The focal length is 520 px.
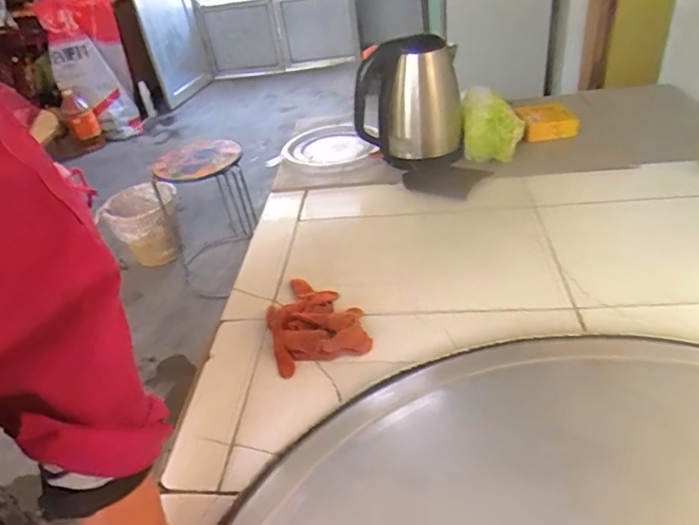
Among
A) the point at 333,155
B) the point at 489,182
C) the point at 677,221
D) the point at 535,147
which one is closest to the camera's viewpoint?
the point at 677,221

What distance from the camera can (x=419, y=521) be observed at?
1.335 feet

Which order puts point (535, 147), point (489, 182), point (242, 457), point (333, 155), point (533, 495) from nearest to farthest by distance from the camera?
point (533, 495) < point (242, 457) < point (489, 182) < point (535, 147) < point (333, 155)

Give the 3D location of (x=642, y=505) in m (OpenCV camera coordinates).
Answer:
(0.212, 0.176, 0.377)

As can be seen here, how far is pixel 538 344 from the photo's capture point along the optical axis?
0.58 metres

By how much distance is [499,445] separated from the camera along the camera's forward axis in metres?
0.46

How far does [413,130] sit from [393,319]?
1.309 feet

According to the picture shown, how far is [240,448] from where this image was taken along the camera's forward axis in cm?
54.2

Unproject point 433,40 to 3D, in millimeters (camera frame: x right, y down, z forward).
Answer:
(145, -384, 902)

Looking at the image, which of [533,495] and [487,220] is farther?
[487,220]

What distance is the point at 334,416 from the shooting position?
0.54 meters

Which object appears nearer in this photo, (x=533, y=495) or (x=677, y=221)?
(x=533, y=495)

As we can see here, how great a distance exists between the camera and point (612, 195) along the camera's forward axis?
84.8cm

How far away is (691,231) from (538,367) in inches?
16.02

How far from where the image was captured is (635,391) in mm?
502

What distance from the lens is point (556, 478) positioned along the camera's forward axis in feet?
1.36

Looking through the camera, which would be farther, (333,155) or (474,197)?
(333,155)

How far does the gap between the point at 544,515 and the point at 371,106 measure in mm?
839

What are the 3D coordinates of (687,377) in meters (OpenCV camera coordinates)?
(0.336, 0.114, 0.518)

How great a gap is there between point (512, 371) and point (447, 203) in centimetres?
39.4

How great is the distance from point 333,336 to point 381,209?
338 millimetres

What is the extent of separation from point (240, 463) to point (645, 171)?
829 millimetres

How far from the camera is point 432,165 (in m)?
0.93
